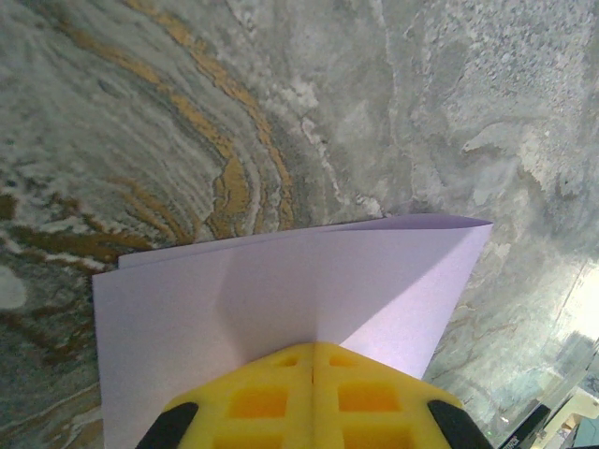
- the sheet at column 282, row 291 offset left or right: left 0.6 cm
- the sheet at column 282, row 291 z distance from camera: 7.6 cm
- the sheet at column 282, row 291 above/below tool axis (wrist cam): up 2.6 cm
